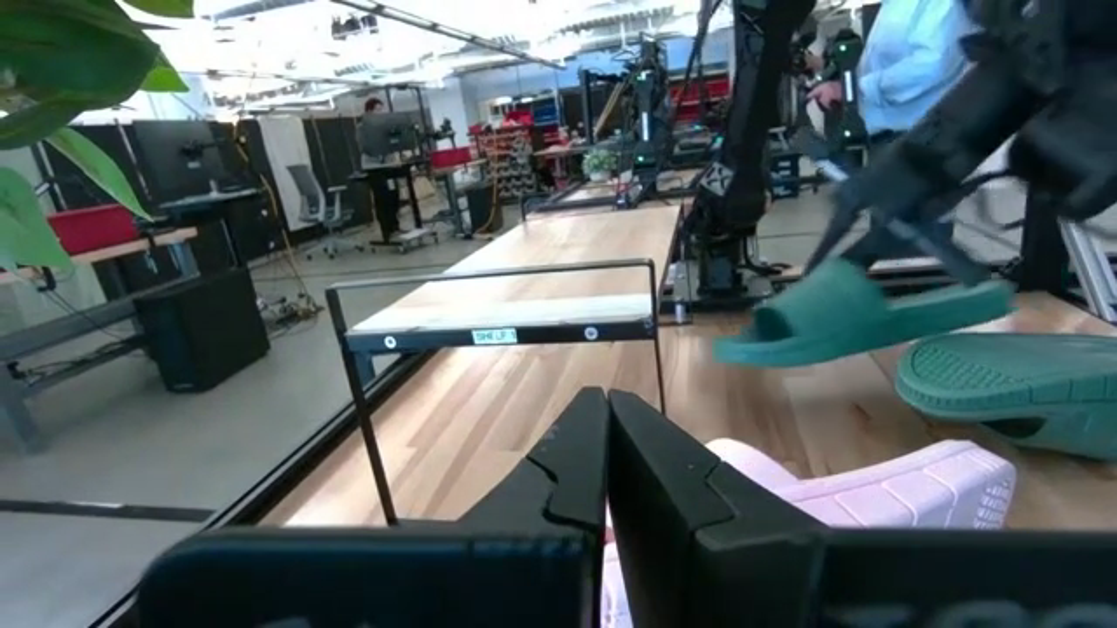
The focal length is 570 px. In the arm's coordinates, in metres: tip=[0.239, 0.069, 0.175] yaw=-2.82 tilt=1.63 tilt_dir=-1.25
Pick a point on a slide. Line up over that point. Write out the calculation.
Slide: pixel (864, 320)
Spot straight below the gripper: below the picture
Error right in the picture ~ 0.199 m
Error up in the picture ~ 0.301 m
Picture right, in the arm's axes = (cos(yaw), sin(yaw)) = (cos(-2.82), sin(-2.82)) = (-0.949, -0.316)
Picture up, in the arm's axes = (-sin(yaw), cos(yaw)) = (0.316, -0.949)
Move = error right * picture right + error up * picture up = 0.199 * (-0.949, -0.316) + 0.301 * (0.316, -0.949) = (-0.094, -0.349) m
Target = tip + move = (0.239, 0.069) + (-0.094, -0.349) = (0.145, -0.280) m
Distance to move = sqrt((-0.094)**2 + (-0.349)**2) = 0.361 m
Lined up to begin with (within 0.02 m)? 0.361 >= 0.02, so no
